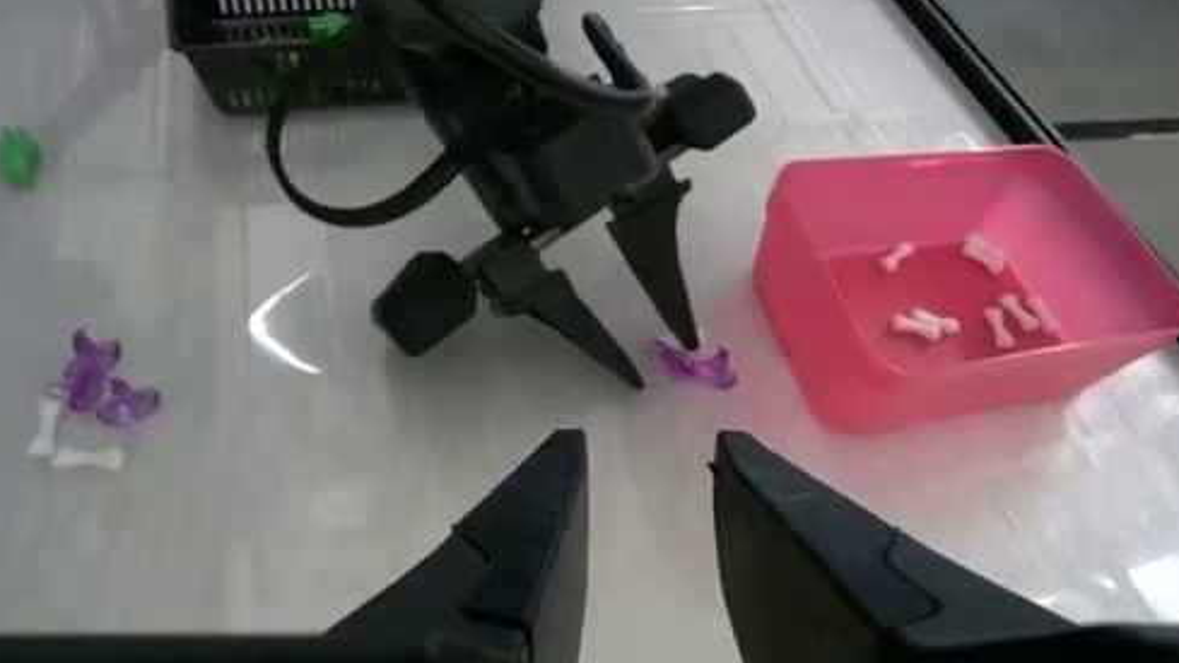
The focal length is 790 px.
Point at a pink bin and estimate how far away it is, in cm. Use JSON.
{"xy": [960, 309], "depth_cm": 43.3}
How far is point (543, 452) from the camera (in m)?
0.10
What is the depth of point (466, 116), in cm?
30.1
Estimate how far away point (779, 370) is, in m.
0.39
